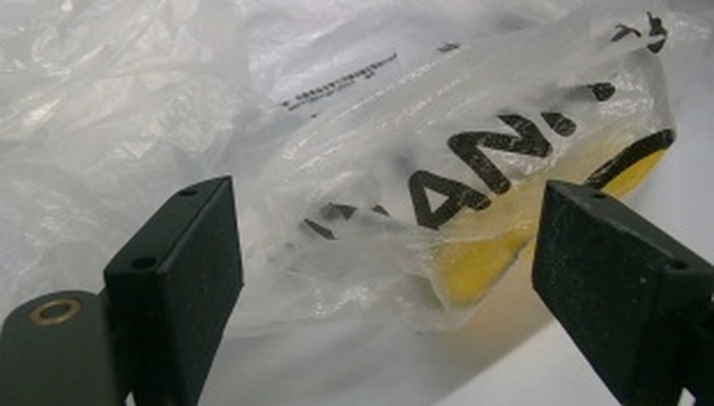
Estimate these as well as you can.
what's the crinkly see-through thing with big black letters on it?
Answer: a plastic bag
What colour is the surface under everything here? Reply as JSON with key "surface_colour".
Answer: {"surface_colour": "white"}
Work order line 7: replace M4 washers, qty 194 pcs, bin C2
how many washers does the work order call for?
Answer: It calls for 194 M4 washers.
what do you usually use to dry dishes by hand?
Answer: a tea towel
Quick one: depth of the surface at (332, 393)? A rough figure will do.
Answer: 14 cm.
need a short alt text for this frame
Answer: Gripper jaws facing crumpled clear plastic
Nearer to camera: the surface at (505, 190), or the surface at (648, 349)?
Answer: The surface at (648, 349).
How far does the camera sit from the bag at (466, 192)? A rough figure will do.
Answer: 14 cm.
